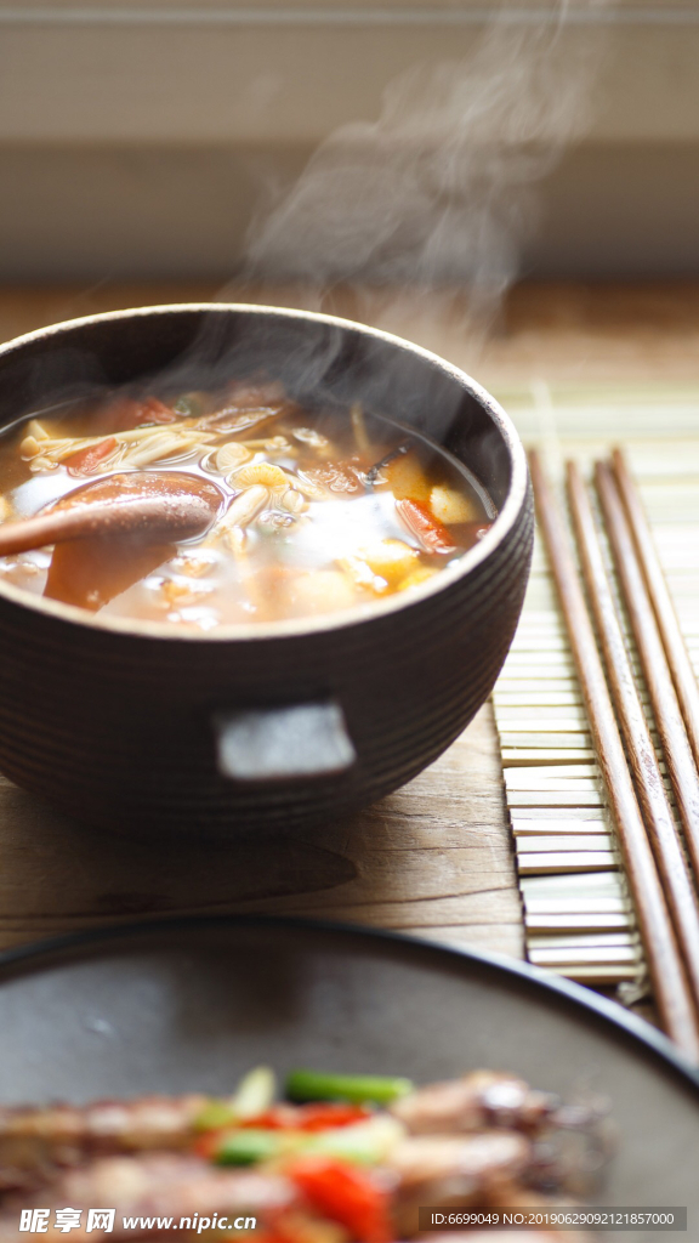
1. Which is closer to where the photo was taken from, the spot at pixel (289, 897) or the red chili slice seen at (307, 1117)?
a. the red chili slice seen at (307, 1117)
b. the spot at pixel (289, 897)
a.
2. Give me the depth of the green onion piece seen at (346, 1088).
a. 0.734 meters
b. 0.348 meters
b.
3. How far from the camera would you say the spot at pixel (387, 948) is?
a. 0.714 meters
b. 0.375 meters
b.
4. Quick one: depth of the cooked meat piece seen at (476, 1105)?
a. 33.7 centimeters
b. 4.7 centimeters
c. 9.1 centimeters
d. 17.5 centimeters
a.
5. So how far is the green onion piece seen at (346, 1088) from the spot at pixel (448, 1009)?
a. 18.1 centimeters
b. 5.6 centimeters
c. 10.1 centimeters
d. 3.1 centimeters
d.
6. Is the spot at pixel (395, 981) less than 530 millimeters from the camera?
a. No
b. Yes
b.
